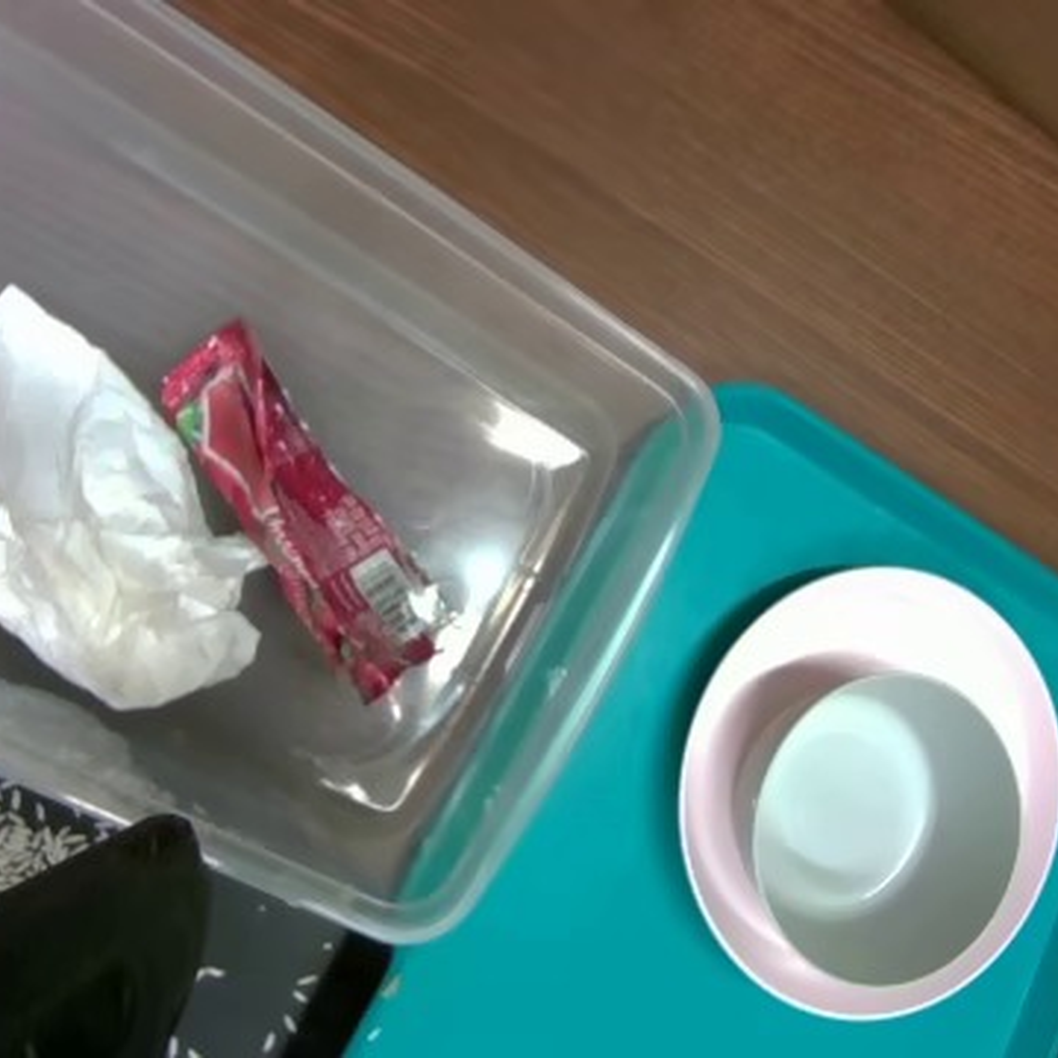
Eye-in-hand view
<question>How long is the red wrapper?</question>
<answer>128 mm</answer>
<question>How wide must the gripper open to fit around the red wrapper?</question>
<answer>34 mm</answer>
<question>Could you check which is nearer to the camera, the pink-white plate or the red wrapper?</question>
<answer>the red wrapper</answer>
